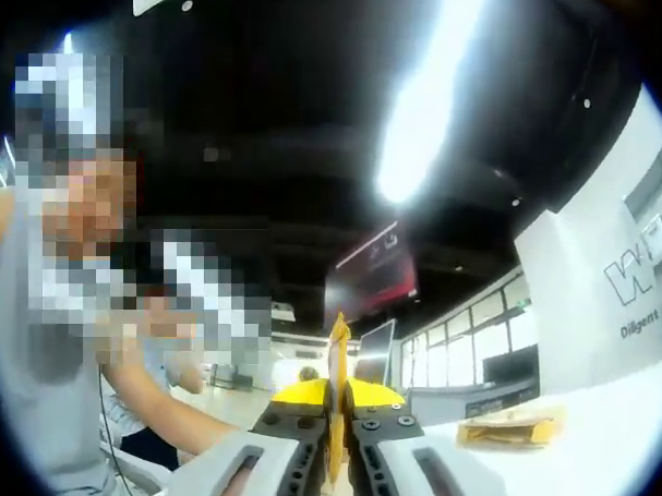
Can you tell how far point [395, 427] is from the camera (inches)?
It's roughly 2.3 in from the lens.
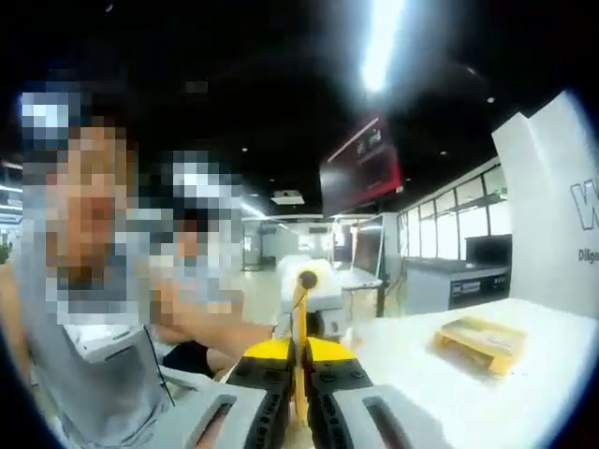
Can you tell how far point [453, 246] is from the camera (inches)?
It's roughly 131.1 in from the lens.
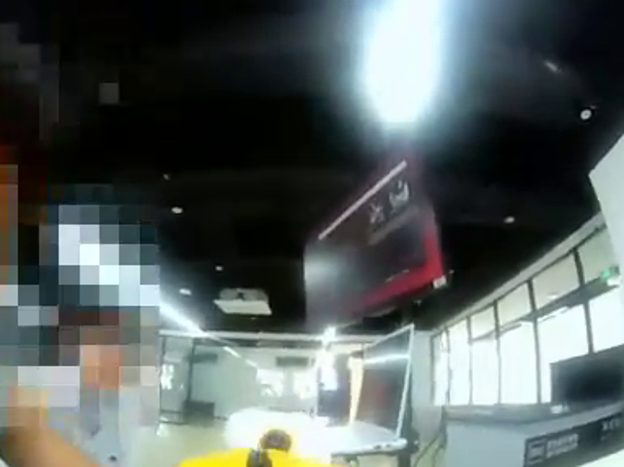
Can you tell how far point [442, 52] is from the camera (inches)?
It's roughly 69.8 in from the lens.
